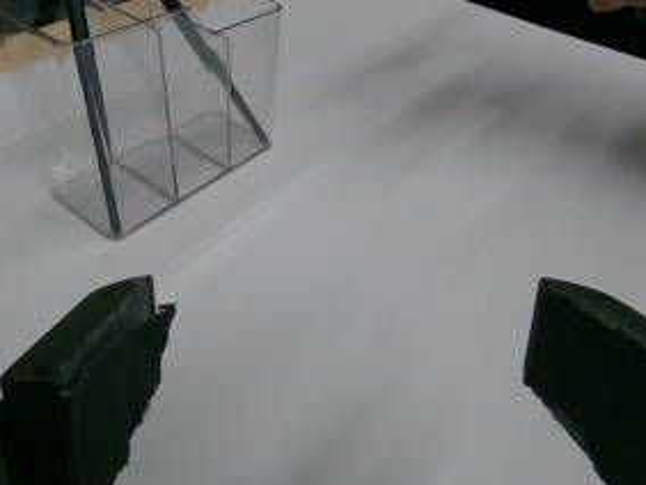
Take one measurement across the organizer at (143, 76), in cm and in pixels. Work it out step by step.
Actual size ≈ 13.2 cm
Opposite edges: (28, 118), (271, 118)
Size in pixels = 271 − 28 = 243 px
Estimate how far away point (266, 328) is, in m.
0.227
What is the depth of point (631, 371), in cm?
7.2
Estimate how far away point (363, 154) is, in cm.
32.7
